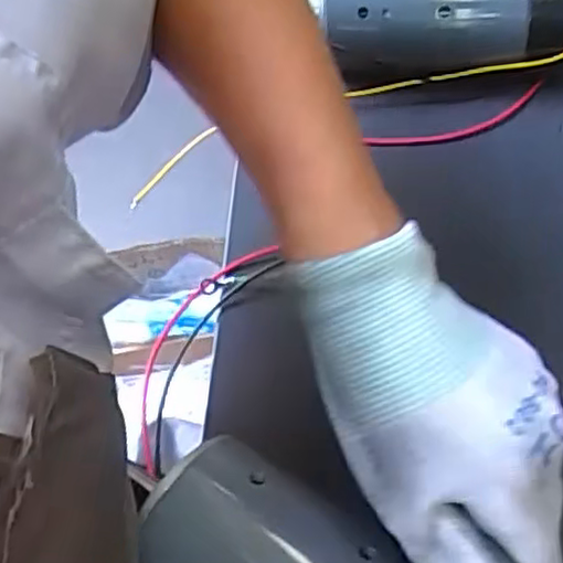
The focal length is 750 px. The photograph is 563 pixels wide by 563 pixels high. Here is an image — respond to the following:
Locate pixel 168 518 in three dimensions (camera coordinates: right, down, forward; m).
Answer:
(-0.041, 0.086, 0.285)

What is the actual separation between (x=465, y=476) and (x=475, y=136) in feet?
0.915

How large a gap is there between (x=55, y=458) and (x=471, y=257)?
10.37 inches

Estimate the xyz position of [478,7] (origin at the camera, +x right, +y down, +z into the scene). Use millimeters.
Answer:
(122, -171, 448)

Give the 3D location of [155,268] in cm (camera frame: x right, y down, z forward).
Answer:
(-15.3, -1.6, 93.5)

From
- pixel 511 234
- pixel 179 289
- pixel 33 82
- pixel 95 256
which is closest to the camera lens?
pixel 33 82

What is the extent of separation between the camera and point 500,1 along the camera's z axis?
442 millimetres

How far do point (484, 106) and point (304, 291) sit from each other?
282 millimetres

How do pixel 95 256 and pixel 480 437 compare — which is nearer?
pixel 95 256

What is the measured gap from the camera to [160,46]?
0.324 meters

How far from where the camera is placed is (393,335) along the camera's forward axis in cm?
24.9

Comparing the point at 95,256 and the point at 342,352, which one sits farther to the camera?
the point at 342,352

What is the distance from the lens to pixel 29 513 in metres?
0.184

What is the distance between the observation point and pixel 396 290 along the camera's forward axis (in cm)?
25.3

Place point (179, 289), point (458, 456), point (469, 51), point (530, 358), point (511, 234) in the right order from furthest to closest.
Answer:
point (179, 289), point (469, 51), point (511, 234), point (530, 358), point (458, 456)

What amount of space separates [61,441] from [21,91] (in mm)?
87

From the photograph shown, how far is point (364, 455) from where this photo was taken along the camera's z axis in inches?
9.85

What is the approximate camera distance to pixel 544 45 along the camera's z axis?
446 millimetres

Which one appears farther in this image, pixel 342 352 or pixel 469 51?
pixel 469 51

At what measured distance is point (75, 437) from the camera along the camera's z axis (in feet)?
0.663

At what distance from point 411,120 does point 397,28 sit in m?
0.064

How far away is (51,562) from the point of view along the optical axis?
0.191 metres

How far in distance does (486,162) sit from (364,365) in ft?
0.775
